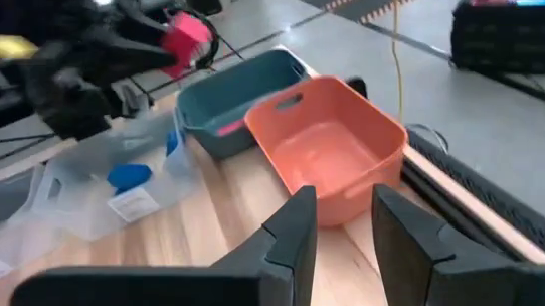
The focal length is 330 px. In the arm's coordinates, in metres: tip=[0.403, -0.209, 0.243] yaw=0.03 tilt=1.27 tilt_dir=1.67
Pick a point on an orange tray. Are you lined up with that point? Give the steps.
Orange tray: pixel (328, 148)
Spot straight below the gripper: below the image
Gap right in the image ≈ -0.033 m
Gap up in the image ≈ 0.301 m
Image right, in the arm's axes = (cos(yaw), sin(yaw)) = (cos(0.03), sin(0.03)) = (1.000, 0.030)
Image up, in the arm's axes = (-sin(yaw), cos(yaw)) = (-0.030, 1.000)
Move = gap right · image right + gap up · image up = -0.033 · (1.000, 0.030) + 0.301 · (-0.030, 1.000) = (-0.042, 0.300) m
Goal = tip + move = (0.403, -0.209) + (-0.042, 0.300) = (0.361, 0.091) m
Length of the move = √((-0.042)² + 0.300²) = 0.303 m
Lined up (within 0.02 m)? 0.303 ≥ 0.02, so no
